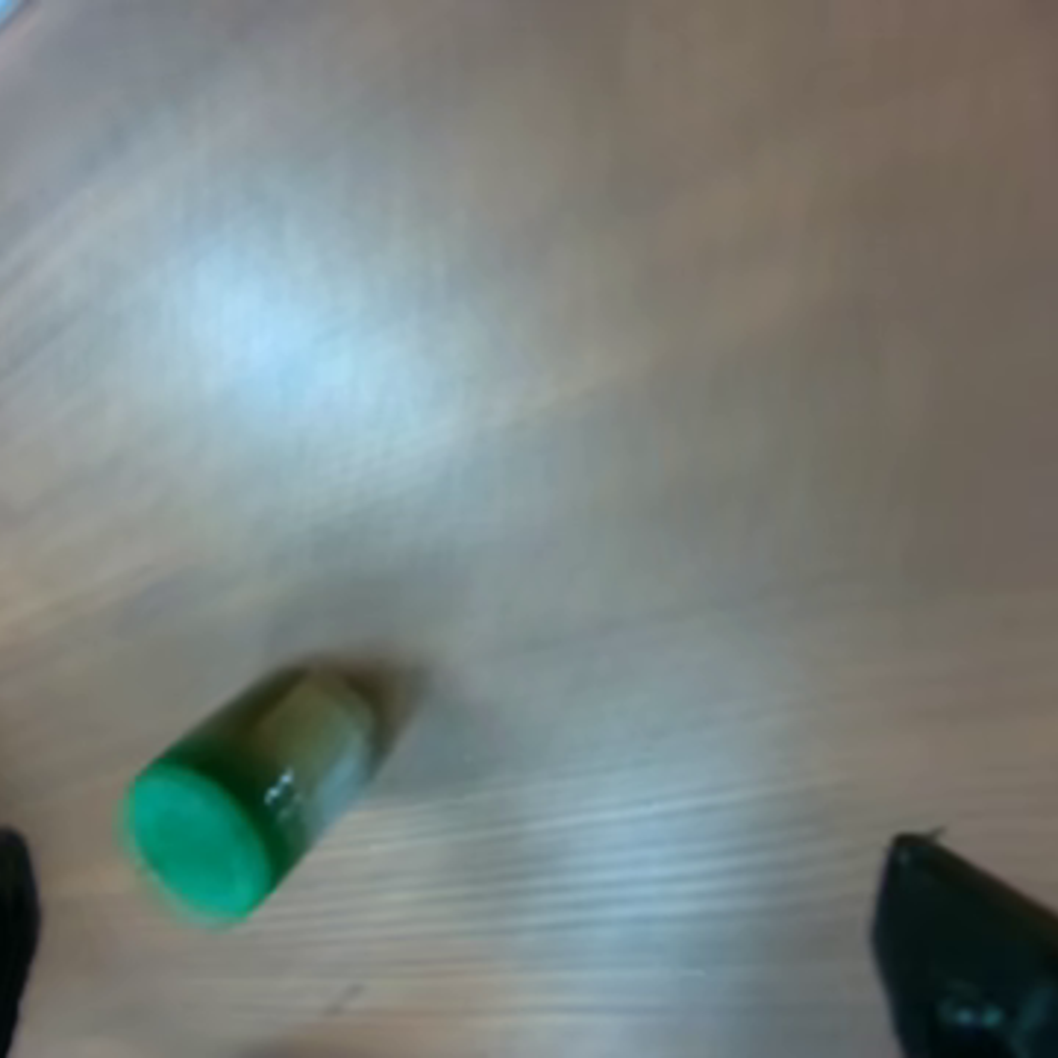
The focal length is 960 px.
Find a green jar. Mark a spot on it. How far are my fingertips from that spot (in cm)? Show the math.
Where the fingertips would meet: at (453, 876), depth ~ 9.5 cm
Green jar: at (245, 792), depth ~ 33.0 cm
Ahead = object depth - fingertip depth = 33.0 - 9.5 = 23.5 cm
Right of the fingertips ~ -7.2 cm
Down from the fingertips ~ 5.7 cm
Distance = sqrt(ahead**2 + right**2 + down**2) = sqrt(23.5**2 + (-7.2)**2 + 5.7**2) = 25.2 cm
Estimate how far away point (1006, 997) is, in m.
0.073
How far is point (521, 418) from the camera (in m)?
0.323
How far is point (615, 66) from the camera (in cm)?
27.3
